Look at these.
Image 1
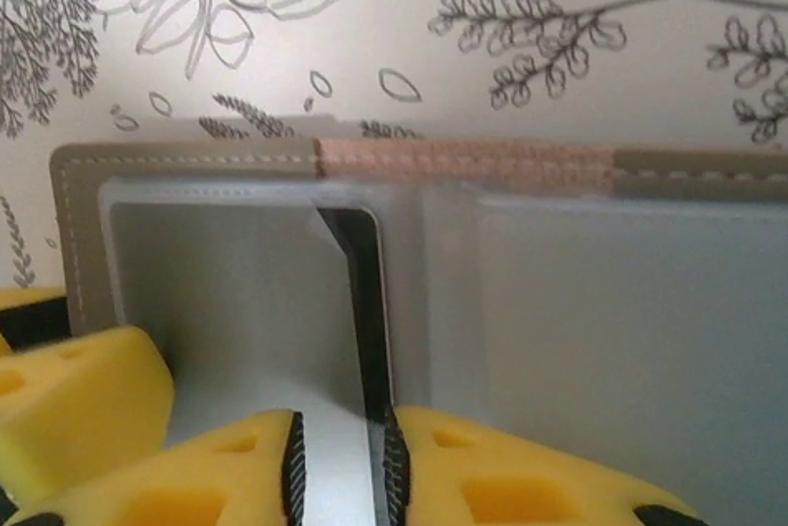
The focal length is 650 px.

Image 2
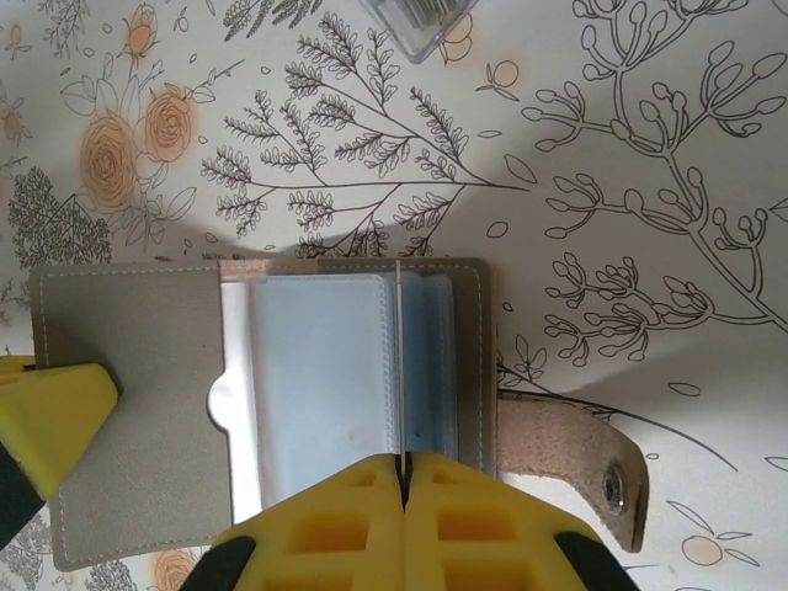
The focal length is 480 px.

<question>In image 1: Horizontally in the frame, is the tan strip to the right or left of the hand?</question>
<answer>right</answer>
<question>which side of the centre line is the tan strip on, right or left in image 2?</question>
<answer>right</answer>
